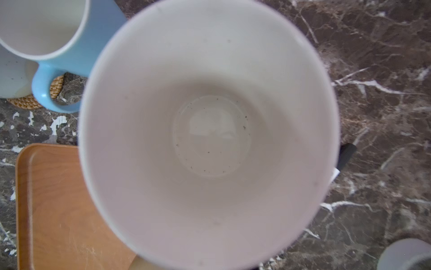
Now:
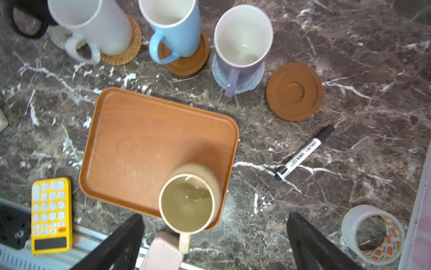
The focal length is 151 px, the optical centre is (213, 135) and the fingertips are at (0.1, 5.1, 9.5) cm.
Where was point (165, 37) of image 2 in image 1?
[61, 69]
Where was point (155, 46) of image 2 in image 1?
[43, 92]
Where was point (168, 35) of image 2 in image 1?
[65, 64]
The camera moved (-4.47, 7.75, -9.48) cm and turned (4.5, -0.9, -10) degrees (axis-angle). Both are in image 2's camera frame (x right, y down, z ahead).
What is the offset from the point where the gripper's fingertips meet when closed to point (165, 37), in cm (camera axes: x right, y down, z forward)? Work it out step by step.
Match in image 1: (61, 69)
Lens distortion: small
With the camera's turn undone = (61, 69) rotated by (-4.5, 0.9, 10) degrees = (83, 60)
Disparity in x = 83 - 165 = -82 px
Pixels from centre = 83 - 213 = -130 px
Depth = (focal length * move right - pixels from centre * move ahead) / disparity = (151 * (-4.47) - (-130) * (-9.48)) / (-82) = (-674.97 - 1232.4) / (-82) = -1907.37 / (-82) = 23.3 cm
Right of the camera ≈ -7.4 cm
Down from the camera ≈ -14.1 cm
From the fingertips = (right, down, depth) - fingertips = (-7.4, -14.1, 23.3) - (0.1, 5.1, 9.5) = (-7.5, -19.2, 13.8) cm
Would closing now pinch that exact spot? no
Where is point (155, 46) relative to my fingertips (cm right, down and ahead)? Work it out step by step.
Match in image 1: (43, 92)
Lens distortion: small
With the camera's turn undone = (43, 92) rotated by (-4.5, 0.9, 10) degrees = (61, 78)
Disparity in x = 61 - 155 = -94 px
Pixels from centre = 61 - 213 = -152 px
Depth = (focal length * move right - pixels from centre * move ahead) / disparity = (151 * (-4.47) - (-152) * (-9.48)) / (-94) = (-674.97 - 1440.96) / (-94) = -2115.93 / (-94) = 22.5 cm
Right of the camera ≈ -8.7 cm
Down from the camera ≈ -12.2 cm
From the fingertips = (right, down, depth) - fingertips = (-8.7, -12.2, 22.5) - (0.1, 5.1, 9.5) = (-8.8, -17.3, 13.0) cm
Would closing now pinch that exact spot? no
